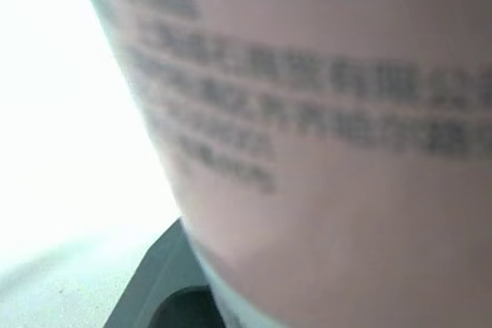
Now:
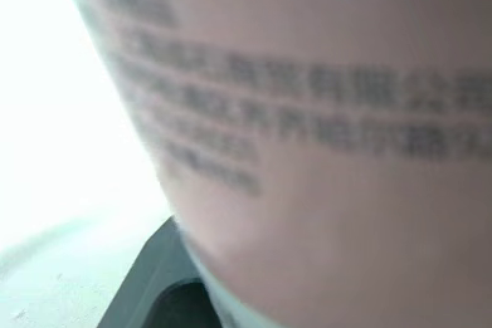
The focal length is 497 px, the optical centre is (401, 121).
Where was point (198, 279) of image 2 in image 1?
[202, 286]
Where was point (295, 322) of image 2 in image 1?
[300, 324]
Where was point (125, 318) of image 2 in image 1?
[126, 322]
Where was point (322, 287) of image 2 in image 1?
[328, 287]
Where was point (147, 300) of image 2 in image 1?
[149, 304]
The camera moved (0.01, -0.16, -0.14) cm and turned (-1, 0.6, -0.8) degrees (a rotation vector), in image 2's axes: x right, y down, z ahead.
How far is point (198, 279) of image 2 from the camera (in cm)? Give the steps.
Same point in image 1: (202, 286)
Lens distortion: small
Without the rotation = (202, 286) rotated by (1, -0.6, 0.8) degrees = (195, 274)
Shift in y = 274 - 279 = -5 px, too small to triangulate
Estimated depth ≈ 6.7 cm
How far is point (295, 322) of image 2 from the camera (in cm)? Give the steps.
Same point in image 1: (300, 324)
Lens distortion: small
Without the rotation = (300, 324) rotated by (1, -0.6, 0.8) degrees = (293, 313)
Shift in y = 313 - 322 = -9 px, too small to triangulate
Estimated depth ≈ 6.1 cm
